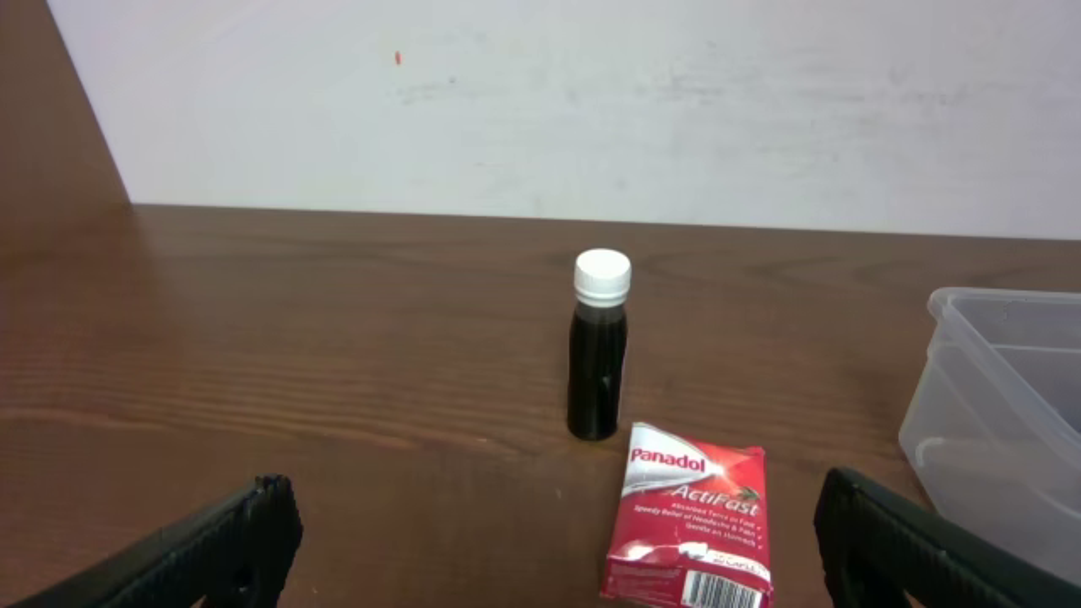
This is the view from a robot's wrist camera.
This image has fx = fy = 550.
Can you tell how far the white cap is from the camera, in m? Tell me briefly.
0.289 m or so.
Jaw opening for the white cap, in m? Answer in a sentence.
It's about 0.028 m across.
What distance is the red Panadol packet from the camera at, in m? Tell me briefly.
Roughly 0.233 m.
What's the camera depth reading for the container at (x=992, y=421), in m? Tell me briefly.
0.250 m, roughly.
